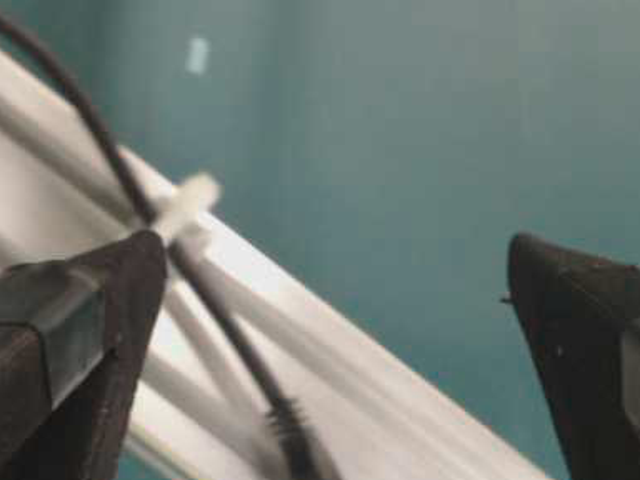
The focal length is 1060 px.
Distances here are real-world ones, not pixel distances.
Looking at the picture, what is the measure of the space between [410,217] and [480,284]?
3.1 centimetres

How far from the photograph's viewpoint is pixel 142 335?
0.503 feet

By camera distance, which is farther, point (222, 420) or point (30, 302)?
point (222, 420)

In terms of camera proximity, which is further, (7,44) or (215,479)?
(7,44)

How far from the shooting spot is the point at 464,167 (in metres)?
0.35

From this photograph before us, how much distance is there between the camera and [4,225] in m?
0.27

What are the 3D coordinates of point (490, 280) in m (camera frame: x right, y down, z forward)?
(0.055, 0.013, 0.340)

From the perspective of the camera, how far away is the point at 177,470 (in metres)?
0.28

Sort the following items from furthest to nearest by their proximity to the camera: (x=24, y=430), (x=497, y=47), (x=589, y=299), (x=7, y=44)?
(x=497, y=47) > (x=7, y=44) > (x=589, y=299) > (x=24, y=430)

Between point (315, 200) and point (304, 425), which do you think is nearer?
point (304, 425)

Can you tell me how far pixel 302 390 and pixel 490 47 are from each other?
6.01 inches

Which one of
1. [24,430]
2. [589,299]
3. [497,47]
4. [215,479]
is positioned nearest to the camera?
[24,430]

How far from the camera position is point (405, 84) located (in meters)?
0.35

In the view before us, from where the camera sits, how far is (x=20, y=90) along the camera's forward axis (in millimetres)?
286

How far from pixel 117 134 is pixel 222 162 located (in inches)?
1.28

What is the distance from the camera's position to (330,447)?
0.28 metres

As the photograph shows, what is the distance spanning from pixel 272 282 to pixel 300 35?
99mm

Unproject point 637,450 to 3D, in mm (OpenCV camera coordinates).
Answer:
(40, 26, 133)

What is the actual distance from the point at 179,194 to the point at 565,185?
160mm

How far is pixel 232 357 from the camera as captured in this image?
0.922ft

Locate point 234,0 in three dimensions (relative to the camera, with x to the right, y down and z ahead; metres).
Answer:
(-0.028, -0.078, 0.347)

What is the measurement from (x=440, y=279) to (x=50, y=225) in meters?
0.12

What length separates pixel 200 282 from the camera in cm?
27.7
